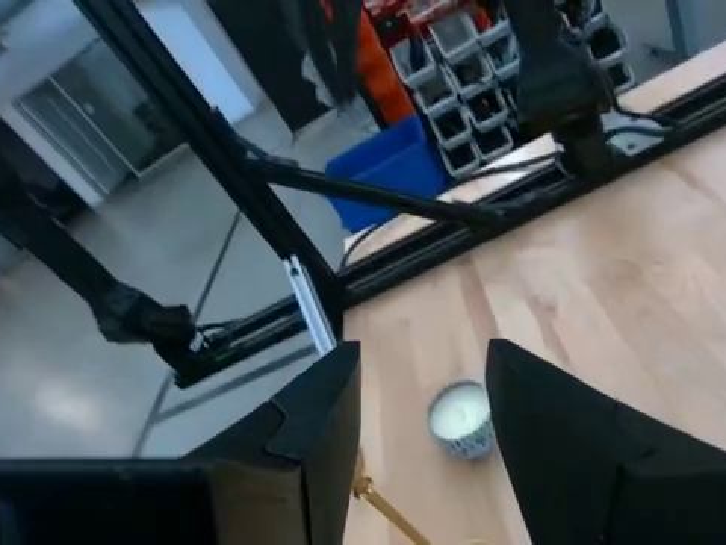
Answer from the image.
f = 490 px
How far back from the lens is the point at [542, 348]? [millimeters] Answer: The estimated depth of the point at [542, 348] from the camera is 439 millimeters.
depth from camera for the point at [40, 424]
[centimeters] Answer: The range from the camera to the point at [40, 424] is 307.0 centimeters.
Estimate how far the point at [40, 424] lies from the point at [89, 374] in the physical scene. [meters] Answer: Measured in 3D, the distance from the point at [89, 374] to the point at [40, 424] is 0.392 meters.
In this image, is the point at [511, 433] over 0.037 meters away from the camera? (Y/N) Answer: Y
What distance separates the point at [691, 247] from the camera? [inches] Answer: The point at [691, 247] appears at a camera distance of 17.0 inches.
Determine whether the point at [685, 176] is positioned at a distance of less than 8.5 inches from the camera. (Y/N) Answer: N
